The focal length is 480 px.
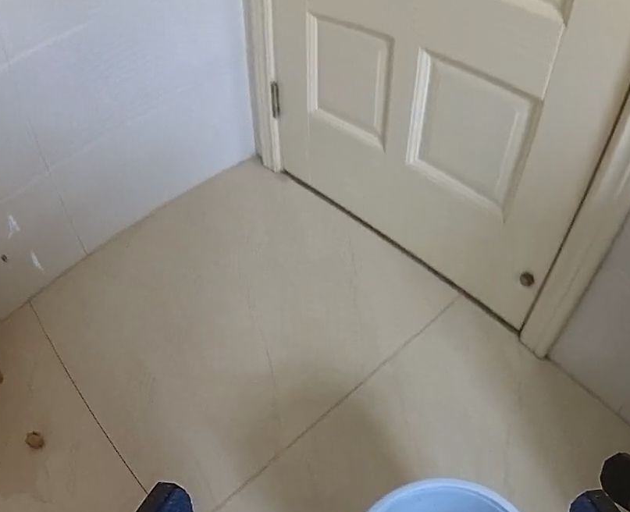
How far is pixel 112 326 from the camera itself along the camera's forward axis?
1.082 m

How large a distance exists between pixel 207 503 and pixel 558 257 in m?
0.783

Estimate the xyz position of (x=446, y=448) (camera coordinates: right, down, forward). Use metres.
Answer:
(0.244, 0.356, 0.847)

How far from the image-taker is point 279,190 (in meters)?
1.394

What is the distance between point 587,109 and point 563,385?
59.1cm

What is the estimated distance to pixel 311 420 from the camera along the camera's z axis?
2.963 feet

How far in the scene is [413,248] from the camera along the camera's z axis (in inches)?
46.31

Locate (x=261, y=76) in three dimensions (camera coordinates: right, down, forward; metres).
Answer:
(-0.153, -0.487, 1.271)

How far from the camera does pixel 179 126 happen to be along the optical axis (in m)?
1.261

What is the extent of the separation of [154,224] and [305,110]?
0.505 metres

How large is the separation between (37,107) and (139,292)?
1.685ft

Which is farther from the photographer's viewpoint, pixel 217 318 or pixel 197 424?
pixel 217 318

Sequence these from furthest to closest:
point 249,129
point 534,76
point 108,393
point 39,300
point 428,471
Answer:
point 249,129, point 39,300, point 108,393, point 428,471, point 534,76

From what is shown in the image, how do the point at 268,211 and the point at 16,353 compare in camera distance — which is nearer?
the point at 16,353

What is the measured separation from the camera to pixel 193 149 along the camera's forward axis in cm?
133.8

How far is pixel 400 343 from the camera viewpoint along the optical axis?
102.1 centimetres

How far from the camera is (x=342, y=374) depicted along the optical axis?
0.975m

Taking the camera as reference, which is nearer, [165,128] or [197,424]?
[197,424]

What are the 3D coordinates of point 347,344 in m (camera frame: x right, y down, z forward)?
(0.068, 0.186, 1.025)

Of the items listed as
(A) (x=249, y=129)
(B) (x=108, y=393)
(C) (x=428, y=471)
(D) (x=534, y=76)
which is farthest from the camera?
(A) (x=249, y=129)

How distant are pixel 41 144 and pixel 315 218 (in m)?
0.724

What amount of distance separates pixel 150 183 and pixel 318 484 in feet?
2.946

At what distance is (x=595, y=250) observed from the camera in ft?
2.450
